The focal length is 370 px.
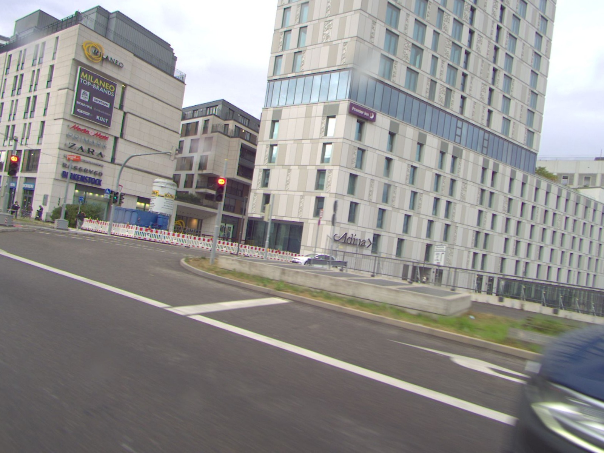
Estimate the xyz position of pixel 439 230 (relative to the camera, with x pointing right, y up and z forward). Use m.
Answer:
(17.70, -0.54, 47.14)

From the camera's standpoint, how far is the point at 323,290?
10.5 meters

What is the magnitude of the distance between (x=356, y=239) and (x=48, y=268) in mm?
33704

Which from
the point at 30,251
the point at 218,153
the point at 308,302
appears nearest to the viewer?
the point at 308,302

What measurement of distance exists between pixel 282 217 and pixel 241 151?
2398 cm

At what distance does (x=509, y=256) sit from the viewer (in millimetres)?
54650

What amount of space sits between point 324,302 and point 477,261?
49078 mm

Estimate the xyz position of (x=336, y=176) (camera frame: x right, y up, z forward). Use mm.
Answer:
(3665, 5098, 39638)

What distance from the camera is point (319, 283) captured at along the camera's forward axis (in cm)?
1060

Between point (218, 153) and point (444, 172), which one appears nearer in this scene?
point (444, 172)

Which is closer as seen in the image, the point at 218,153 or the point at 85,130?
the point at 85,130

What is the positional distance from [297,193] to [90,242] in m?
26.4

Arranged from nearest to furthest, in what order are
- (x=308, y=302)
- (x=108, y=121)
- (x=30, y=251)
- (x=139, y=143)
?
(x=308, y=302)
(x=30, y=251)
(x=108, y=121)
(x=139, y=143)

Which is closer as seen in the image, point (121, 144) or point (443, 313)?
point (443, 313)

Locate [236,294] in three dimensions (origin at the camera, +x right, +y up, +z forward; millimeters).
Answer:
(-1533, -1548, 8876)

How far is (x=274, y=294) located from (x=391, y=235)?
118 ft

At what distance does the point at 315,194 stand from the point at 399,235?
11.4 m

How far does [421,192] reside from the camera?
149ft

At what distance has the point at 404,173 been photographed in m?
44.0

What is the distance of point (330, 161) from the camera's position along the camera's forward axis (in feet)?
132

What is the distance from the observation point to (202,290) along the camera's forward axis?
8817 millimetres

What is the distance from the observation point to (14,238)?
14.4 meters

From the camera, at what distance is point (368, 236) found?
1635 inches
